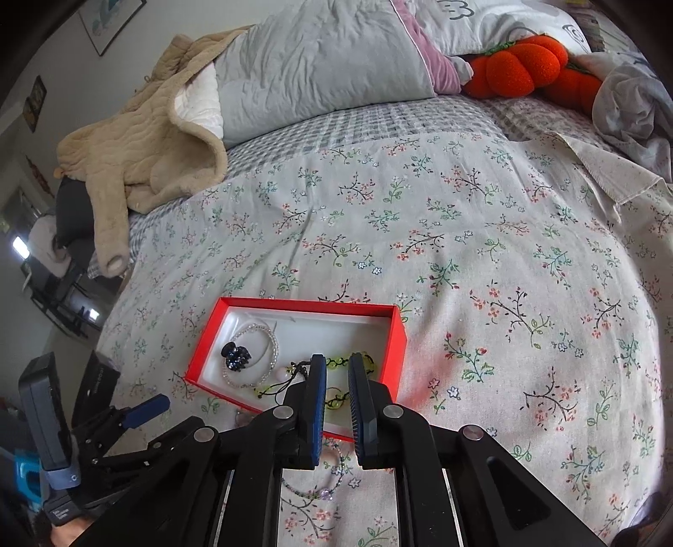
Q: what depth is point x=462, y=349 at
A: 193 millimetres.
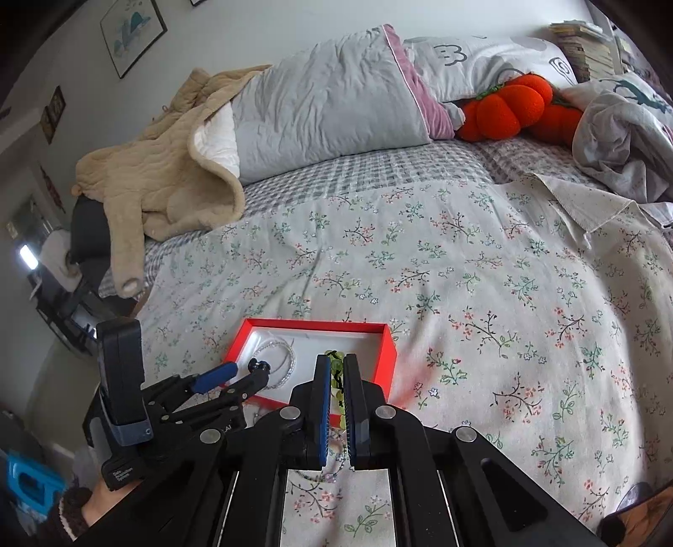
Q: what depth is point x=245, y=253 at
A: 528 millimetres.
